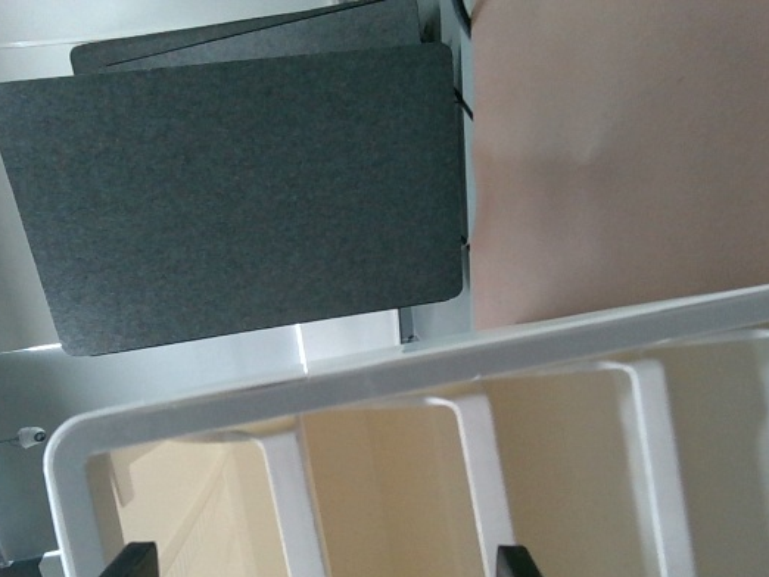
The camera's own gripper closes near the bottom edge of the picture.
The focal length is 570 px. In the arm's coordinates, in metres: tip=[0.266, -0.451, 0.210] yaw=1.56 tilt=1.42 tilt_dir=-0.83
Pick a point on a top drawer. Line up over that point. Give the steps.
Top drawer: at (173, 558)
Spot straight below the gripper: right of the picture
Gap right in the picture ~ -0.051 m
Gap up in the picture ~ -0.075 m
Picture right, in the arm's axes = (cos(yaw), sin(yaw)) = (cos(1.56), sin(1.56)) = (0.011, 1.000)
Picture up, in the arm's axes = (-sin(yaw), cos(yaw)) = (-1.000, 0.011)
Move = gap right * picture right + gap up * picture up = -0.051 * (0.011, 1.000) + (-0.075) * (-1.000, 0.011) = (0.074, -0.052) m
Target = tip + move = (0.266, -0.451) + (0.074, -0.052) = (0.340, -0.503) m
Distance to move = sqrt(0.074**2 + (-0.052)**2) = 0.090 m
Lined up already (within 0.02 m)? 0.090 >= 0.02, so no
